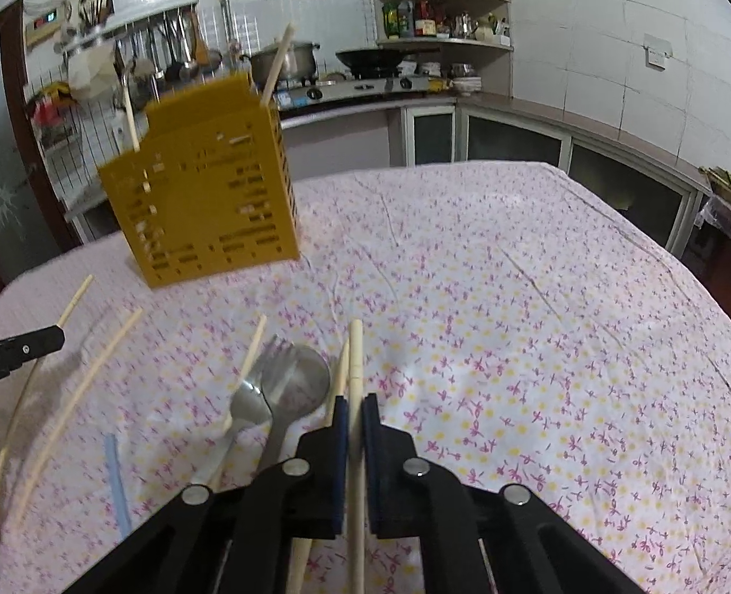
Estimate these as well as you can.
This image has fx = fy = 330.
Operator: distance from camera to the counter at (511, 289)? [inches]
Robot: About 8.5 inches.
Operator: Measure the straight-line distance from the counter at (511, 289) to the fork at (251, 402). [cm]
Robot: About 18.3 centimetres.
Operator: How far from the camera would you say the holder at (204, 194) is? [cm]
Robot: About 22.0 centimetres.
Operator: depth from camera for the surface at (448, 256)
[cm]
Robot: About 24.9 centimetres.
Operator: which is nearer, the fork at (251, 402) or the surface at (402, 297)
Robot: The fork at (251, 402).
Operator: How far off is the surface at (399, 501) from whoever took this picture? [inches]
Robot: About 2.6 inches.
